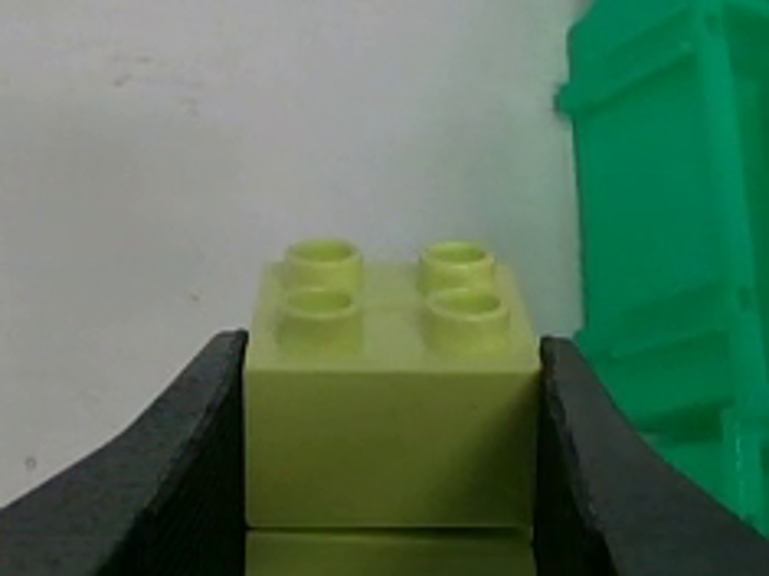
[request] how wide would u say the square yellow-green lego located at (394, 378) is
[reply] 3.0 centimeters
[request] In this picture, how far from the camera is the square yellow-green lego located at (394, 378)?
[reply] 13.1 centimeters
